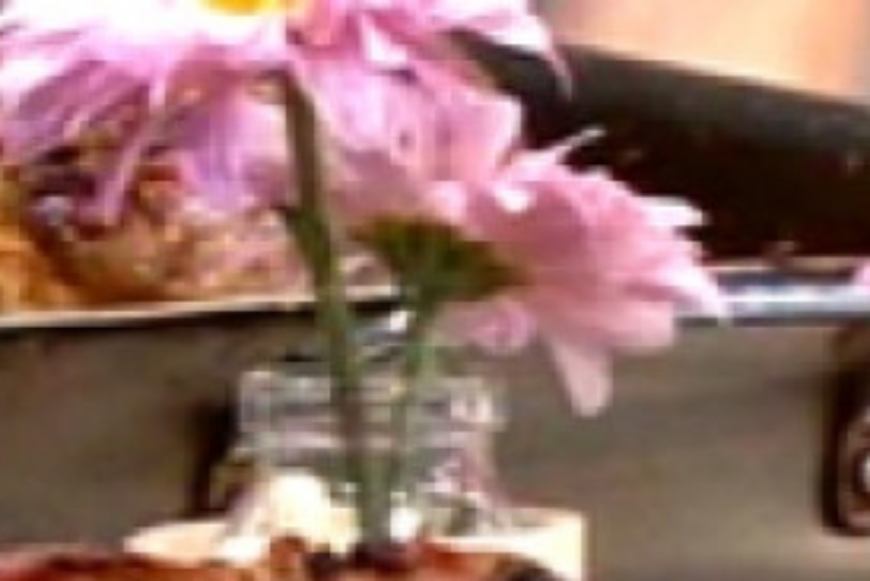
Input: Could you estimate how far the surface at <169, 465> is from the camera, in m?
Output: Approx. 1.469 meters.
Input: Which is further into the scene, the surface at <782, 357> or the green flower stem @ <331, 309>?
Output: The surface at <782, 357>.
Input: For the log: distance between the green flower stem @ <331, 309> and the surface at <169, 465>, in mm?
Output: Approx. 215 millimeters.
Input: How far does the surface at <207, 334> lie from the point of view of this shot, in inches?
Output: Approx. 57.6 inches.
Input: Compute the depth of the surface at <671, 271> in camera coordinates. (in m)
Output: Approx. 1.268 meters.
